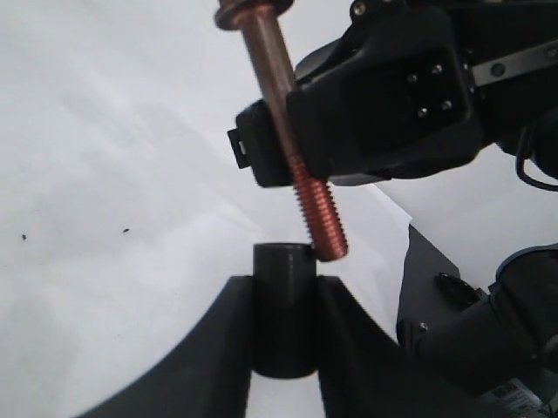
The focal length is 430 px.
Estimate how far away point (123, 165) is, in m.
0.331
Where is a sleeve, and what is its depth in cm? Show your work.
Position in the image: (284, 322)
Opposite edges: (284, 243), (284, 379)
Size in the image = 379 - 243 = 136 px
True size ≈ 3.2 cm
Distance from the camera = focal length × true size / size in the image = 430 × 3.2 / 136 = 10.1 cm
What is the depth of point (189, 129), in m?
0.431
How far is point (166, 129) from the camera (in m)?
0.406
